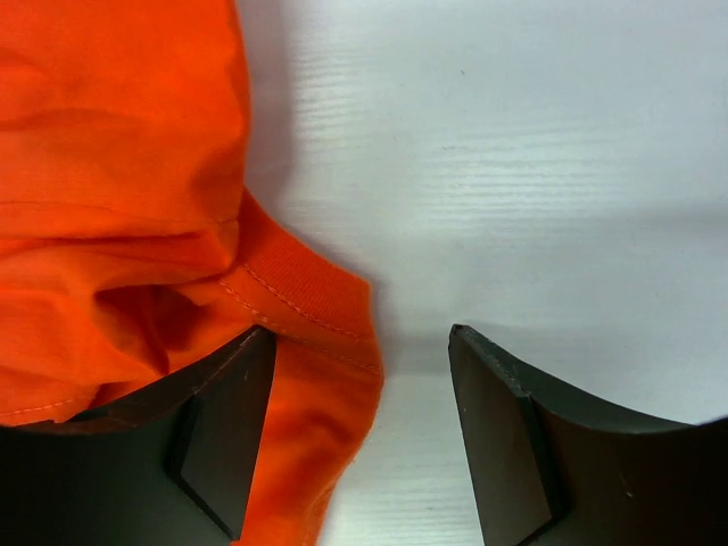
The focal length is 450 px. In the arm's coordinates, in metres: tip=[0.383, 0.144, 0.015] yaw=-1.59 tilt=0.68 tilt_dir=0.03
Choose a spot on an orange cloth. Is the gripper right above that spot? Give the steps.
Orange cloth: pixel (140, 256)
Going straight down, the gripper lands at: (360, 333)
Gap right in the picture ≈ -0.064 m
Gap up in the picture ≈ 0.029 m
Picture right, in the arm's axes = (cos(yaw), sin(yaw)) = (cos(-1.59), sin(-1.59)) = (-0.019, -1.000)
Picture up, in the arm's axes = (-sin(yaw), cos(yaw)) = (1.000, -0.019)
Move = gap right * picture right + gap up * picture up = -0.064 * (-0.019, -1.000) + 0.029 * (1.000, -0.019) = (0.030, 0.063) m
Goal = tip + move = (0.383, 0.144) + (0.030, 0.063) = (0.413, 0.207) m
Length of the move = sqrt(0.030^2 + 0.063^2) = 0.070 m
Lined up (within 0.02 m)? 0.070 >= 0.02, so no
